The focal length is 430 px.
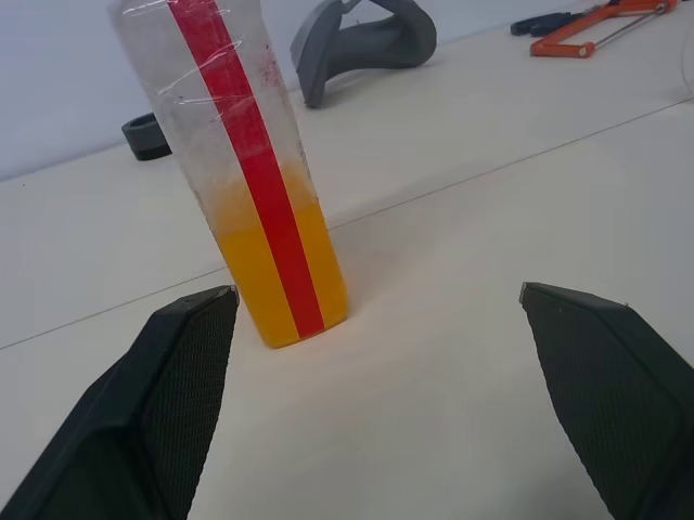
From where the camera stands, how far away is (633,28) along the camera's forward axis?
43.8 cm

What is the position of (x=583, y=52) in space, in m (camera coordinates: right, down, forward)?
(0.220, -0.195, 0.391)

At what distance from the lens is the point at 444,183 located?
0.260m

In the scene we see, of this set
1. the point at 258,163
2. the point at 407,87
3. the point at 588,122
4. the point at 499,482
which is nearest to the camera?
the point at 499,482

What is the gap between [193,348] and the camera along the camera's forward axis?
0.075m

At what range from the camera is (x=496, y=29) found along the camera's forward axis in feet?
1.916

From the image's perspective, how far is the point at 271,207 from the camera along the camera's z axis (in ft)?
0.511

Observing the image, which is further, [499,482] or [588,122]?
[588,122]

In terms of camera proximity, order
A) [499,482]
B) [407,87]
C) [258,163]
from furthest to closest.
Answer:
[407,87], [258,163], [499,482]

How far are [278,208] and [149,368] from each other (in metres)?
0.100

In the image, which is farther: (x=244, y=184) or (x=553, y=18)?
(x=553, y=18)

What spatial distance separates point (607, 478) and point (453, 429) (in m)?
0.061

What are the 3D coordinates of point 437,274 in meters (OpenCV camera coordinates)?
(0.041, 0.006, 0.193)

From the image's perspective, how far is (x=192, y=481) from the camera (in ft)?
0.240

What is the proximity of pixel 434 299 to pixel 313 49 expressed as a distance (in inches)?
12.96

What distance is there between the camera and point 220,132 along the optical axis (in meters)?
0.141

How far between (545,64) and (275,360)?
1.308 ft

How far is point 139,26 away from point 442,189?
7.08 inches

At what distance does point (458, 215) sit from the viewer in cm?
22.9

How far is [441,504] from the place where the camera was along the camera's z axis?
11.1cm

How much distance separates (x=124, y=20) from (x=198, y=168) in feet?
0.154

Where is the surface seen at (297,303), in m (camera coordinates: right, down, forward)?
(-0.020, 0.017, 0.175)

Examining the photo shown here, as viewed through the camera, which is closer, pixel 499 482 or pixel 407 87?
pixel 499 482
